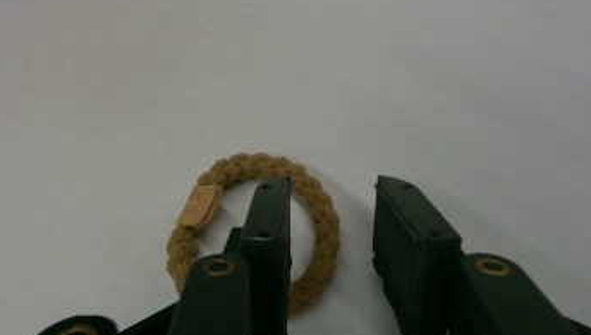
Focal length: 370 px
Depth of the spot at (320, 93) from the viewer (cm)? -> Depth: 14.7 cm.
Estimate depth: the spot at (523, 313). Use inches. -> Depth: 2.2 in.
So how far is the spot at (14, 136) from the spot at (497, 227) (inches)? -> Looks like 7.5 in.
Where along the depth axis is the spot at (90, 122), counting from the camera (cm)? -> Maybe 15.8 cm.
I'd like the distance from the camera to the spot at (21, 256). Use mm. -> 130 mm from the camera.
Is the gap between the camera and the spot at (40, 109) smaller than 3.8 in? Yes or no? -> no
